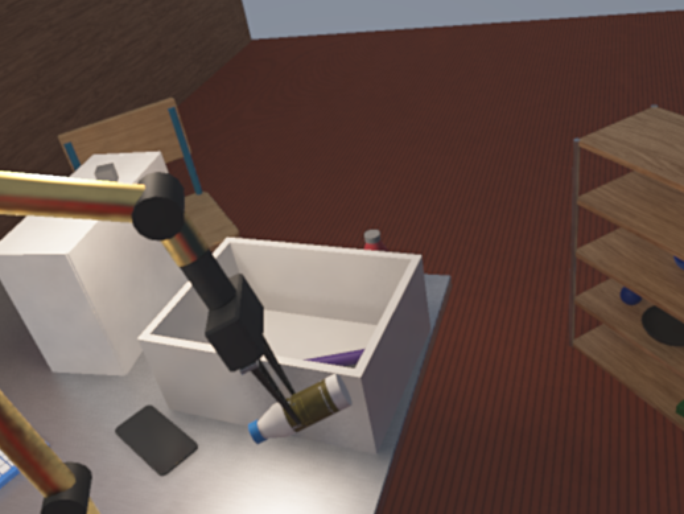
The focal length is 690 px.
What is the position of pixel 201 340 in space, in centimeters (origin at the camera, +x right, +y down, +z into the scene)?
(-26.2, 15.5, 128.0)

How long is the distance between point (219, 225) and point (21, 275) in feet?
4.12

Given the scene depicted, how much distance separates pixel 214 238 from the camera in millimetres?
2392

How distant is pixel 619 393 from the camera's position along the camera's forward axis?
212.2 cm

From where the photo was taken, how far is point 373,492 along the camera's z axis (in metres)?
1.02

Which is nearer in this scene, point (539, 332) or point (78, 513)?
point (78, 513)

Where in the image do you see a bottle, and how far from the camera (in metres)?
(304, 408), 0.880 metres

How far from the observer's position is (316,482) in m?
1.05

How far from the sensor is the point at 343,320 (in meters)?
1.34

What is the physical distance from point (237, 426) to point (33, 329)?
0.46 m

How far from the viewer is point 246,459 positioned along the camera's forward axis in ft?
3.63

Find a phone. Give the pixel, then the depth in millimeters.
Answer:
[156, 440], 1163 millimeters

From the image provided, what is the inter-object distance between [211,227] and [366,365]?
1567mm

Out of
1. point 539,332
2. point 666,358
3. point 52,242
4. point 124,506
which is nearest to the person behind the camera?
point 124,506

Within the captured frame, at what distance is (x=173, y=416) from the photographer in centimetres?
121.4

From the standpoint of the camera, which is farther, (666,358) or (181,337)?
(666,358)

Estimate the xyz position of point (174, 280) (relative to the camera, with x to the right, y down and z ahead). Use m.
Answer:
(-0.366, 0.052, 1.502)

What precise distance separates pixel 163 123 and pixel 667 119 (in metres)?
1.67

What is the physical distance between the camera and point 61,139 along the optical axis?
236.5 cm
